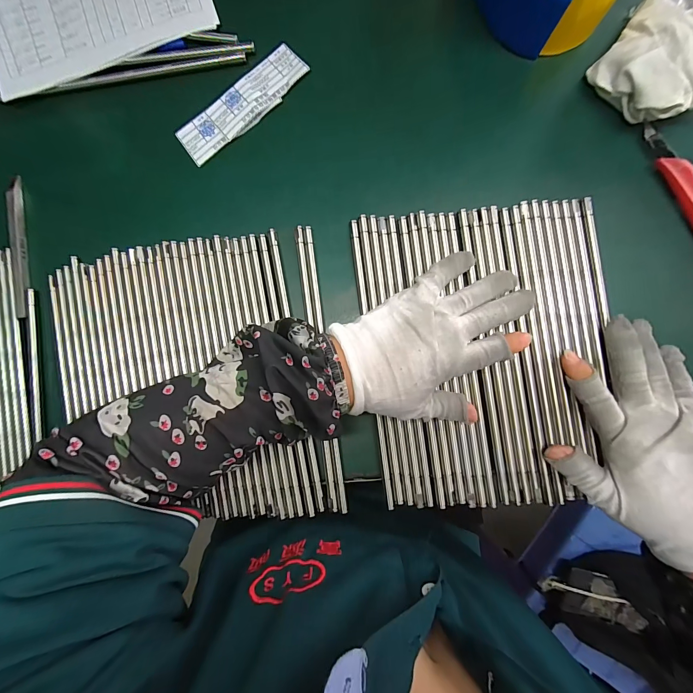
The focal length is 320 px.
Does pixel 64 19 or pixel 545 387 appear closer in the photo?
pixel 545 387

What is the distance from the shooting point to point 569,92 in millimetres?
278

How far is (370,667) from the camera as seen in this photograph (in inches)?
5.63

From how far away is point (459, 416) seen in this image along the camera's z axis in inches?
9.79

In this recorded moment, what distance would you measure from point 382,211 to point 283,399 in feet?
0.605

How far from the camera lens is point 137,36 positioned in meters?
0.299

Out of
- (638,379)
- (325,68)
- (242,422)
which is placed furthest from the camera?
(325,68)

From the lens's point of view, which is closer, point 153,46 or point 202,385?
point 202,385

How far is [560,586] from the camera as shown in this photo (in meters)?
0.518

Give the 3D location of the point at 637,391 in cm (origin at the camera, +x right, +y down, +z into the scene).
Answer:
(21.7, 3.4, 24.1)

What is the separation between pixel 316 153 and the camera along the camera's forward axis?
0.296 metres

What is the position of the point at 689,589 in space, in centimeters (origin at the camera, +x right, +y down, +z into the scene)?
(23.5, 16.7, 22.2)

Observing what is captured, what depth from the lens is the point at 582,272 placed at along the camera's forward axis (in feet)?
0.871

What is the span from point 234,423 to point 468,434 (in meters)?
0.185

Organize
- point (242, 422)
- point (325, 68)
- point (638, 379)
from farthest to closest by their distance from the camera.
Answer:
point (325, 68)
point (638, 379)
point (242, 422)

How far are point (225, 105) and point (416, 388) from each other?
0.305 meters

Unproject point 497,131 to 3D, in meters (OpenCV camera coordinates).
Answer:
(0.130, -0.186, 0.280)

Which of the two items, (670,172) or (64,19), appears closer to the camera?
(670,172)

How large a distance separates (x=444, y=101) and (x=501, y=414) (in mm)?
277

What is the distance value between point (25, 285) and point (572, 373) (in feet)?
1.588

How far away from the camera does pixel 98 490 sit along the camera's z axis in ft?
0.580

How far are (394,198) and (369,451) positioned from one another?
222mm

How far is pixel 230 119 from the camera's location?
29.6 centimetres
